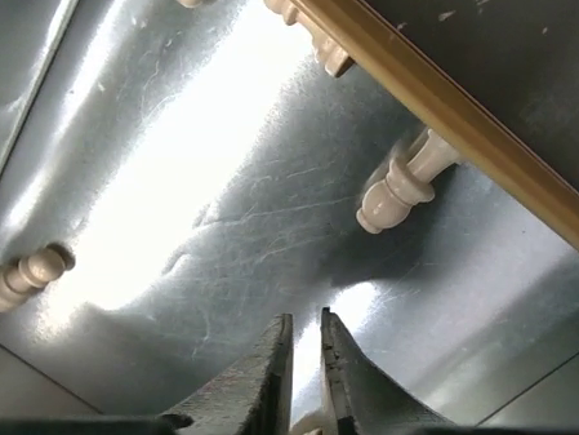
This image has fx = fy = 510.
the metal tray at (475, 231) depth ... 5.9 inches
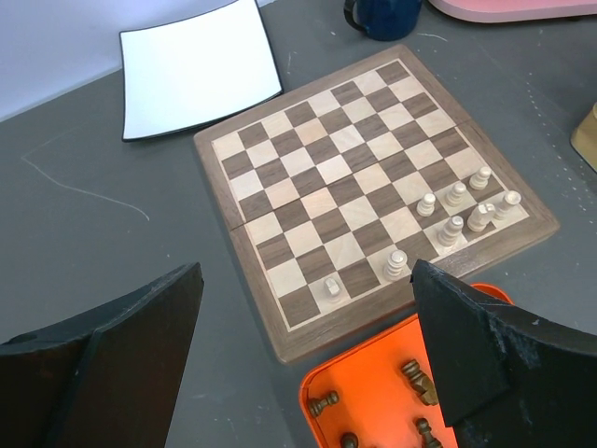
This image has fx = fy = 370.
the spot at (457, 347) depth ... 4.1 inches
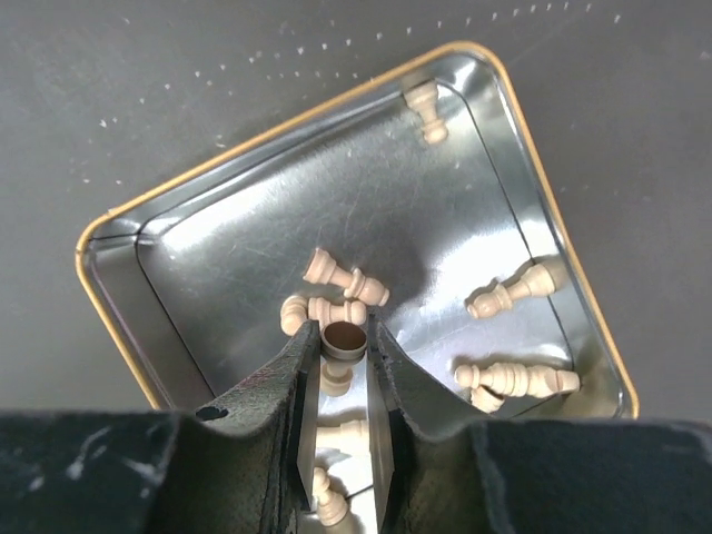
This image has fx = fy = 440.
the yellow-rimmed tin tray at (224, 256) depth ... 8.6 inches
